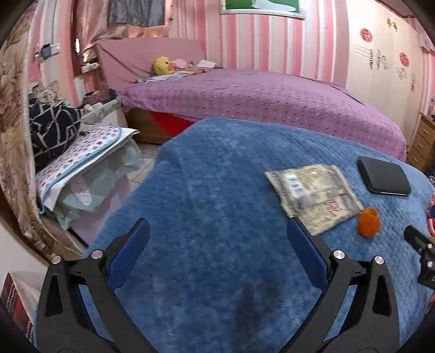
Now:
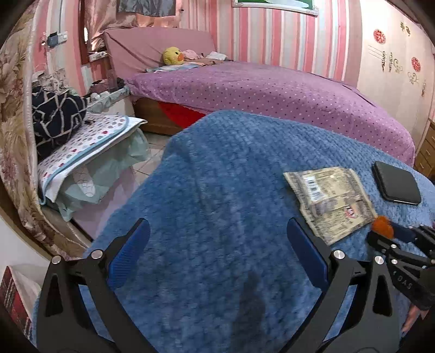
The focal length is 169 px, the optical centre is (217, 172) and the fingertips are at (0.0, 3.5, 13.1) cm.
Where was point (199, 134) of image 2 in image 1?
[186, 141]
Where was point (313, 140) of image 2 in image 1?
[296, 141]
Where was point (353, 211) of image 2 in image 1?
[337, 204]
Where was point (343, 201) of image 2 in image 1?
[325, 195]
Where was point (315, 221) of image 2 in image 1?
[296, 215]
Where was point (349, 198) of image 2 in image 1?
[332, 193]
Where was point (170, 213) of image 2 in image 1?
[160, 213]
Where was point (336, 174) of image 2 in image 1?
[318, 171]
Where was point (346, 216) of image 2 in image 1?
[329, 209]
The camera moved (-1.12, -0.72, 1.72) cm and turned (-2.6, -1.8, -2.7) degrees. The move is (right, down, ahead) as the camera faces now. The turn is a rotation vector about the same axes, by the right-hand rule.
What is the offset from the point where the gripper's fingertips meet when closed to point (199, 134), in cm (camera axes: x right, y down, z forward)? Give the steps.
Same point in image 1: (186, 141)
Lens distortion: small
Corrected for the turn = (186, 141) rotated by (2.6, 1.8, 2.7) degrees = (193, 132)
Shift in x = 193 - 199 = -6 px, too small to triangulate
Depth by eye: about 27.1 cm
Right of the camera: about -3.0 cm
Down from the camera: about -6.3 cm
Offset = (right, down, depth) - fingertips = (-3.0, -6.3, 27.1) - (0.0, 3.5, 13.1) = (-3.0, -9.8, 14.0) cm
Between the fingers? no
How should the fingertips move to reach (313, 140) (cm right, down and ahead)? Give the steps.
Same point in image 1: (296, 141)
Lens distortion: too large to triangulate
Depth by eye: about 26.0 cm
Right of the camera: about 17.0 cm
Down from the camera: about -5.7 cm
Offset = (right, down, depth) - fingertips = (17.0, -5.7, 26.0) - (0.0, 3.5, 13.1) = (17.0, -9.2, 12.9) cm
Between the fingers? no
